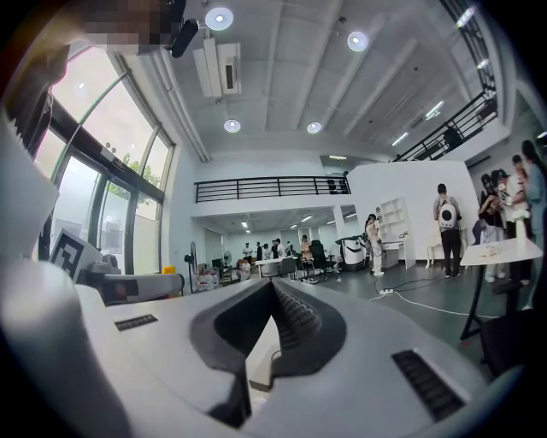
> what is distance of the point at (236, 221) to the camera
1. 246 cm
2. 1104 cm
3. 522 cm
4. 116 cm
3
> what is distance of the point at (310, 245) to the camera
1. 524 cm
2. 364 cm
2
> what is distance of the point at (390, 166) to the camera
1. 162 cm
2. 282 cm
2
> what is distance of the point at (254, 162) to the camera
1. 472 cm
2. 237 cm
1
